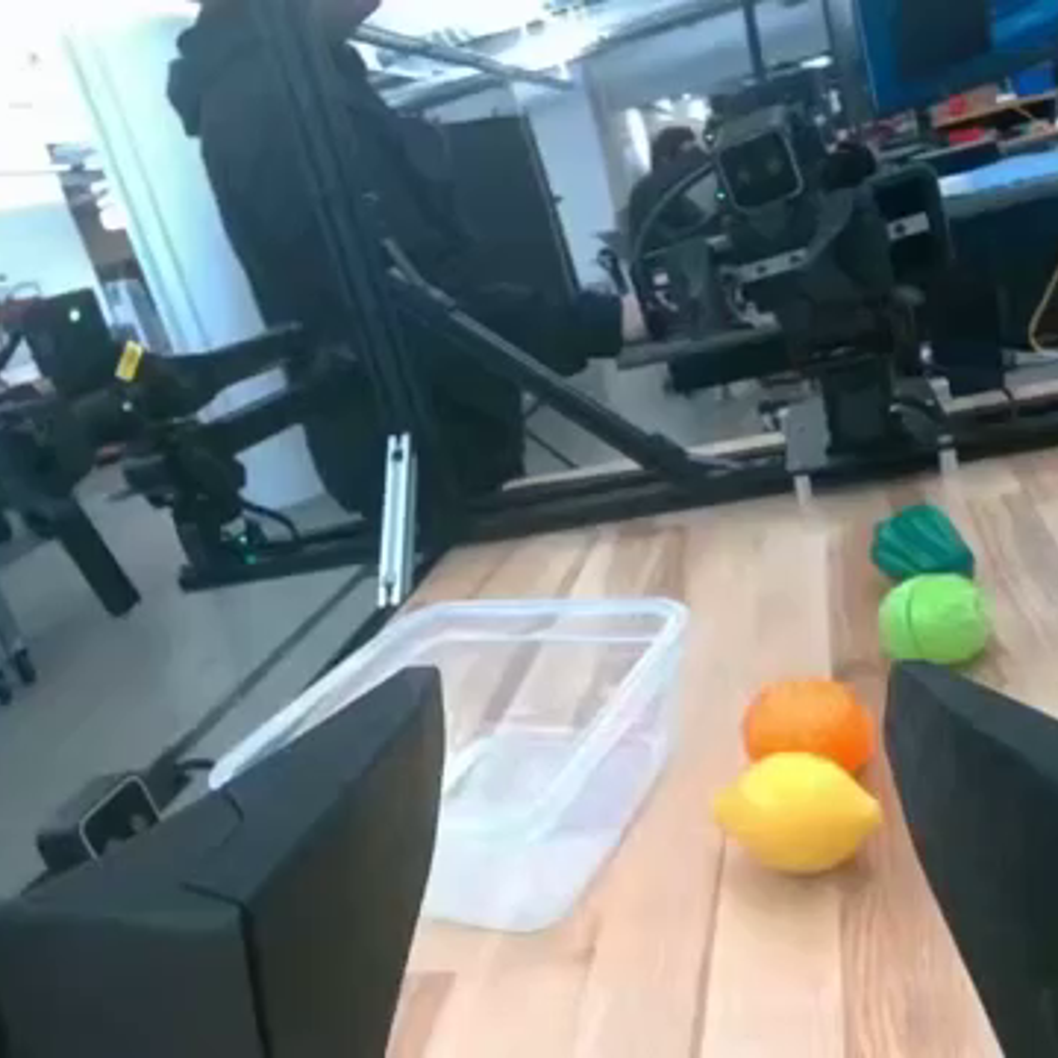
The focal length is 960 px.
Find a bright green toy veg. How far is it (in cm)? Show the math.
Location: (936, 621)
Edge pixels: (880, 618), (988, 618)
Size in pixels = 988 − 880 = 108 px
True size ≈ 4.9 cm
Distance = focal length × true size ÷ size in pixels = 960 × 4.9 ÷ 108 = 43.6 cm
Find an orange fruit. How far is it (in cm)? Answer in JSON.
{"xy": [803, 718], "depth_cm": 39.5}
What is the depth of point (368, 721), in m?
0.089
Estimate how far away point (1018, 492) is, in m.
0.644
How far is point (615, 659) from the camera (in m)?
0.493
